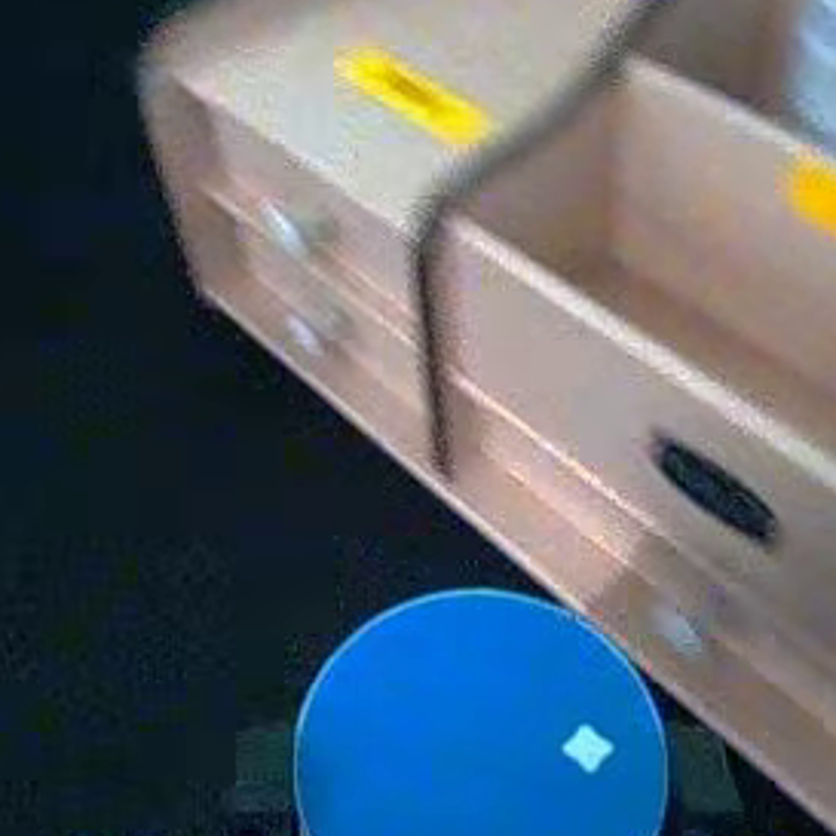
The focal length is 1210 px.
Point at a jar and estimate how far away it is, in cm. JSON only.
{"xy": [479, 760], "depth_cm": 14.9}
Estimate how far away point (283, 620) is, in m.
0.305
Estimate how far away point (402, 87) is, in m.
0.317
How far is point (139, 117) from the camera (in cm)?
46.3
